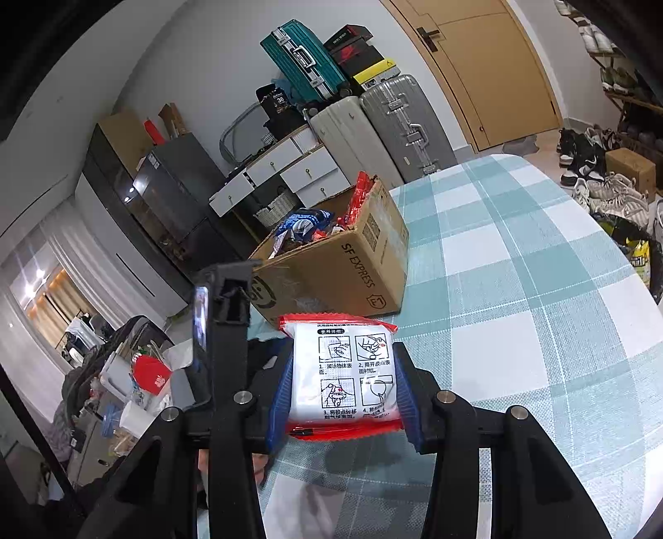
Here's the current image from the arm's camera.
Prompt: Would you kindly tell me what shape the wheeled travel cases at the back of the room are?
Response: They are rectangular with rounded corners.

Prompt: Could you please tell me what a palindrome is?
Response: A palindrome is a word or phrase that reads the same forwards and backwards.

Prompt: How far away from the viewer does the spot at pixel column 279, row 451 sit?
Response: 216 mm

Prompt: Which is the more faraway one, the spot at pixel column 288, row 263 or the spot at pixel column 388, row 379?
Response: the spot at pixel column 288, row 263

Prompt: quick q: the spot at pixel column 528, row 199 under 600 mm from the cam? True or false?
Response: true

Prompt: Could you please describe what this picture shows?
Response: A black two-jawed gripper holds a red and white plastic packet over a table with a checked cloth, with an open box, suitcases, and shoes in the room beyond.

Prompt: hey which is further back, the spot at pixel column 234, row 140 or the table at pixel column 518, row 290
Response: the spot at pixel column 234, row 140

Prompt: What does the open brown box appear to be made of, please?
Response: Corrugated cardboard

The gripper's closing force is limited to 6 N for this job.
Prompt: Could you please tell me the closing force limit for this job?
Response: 6 N

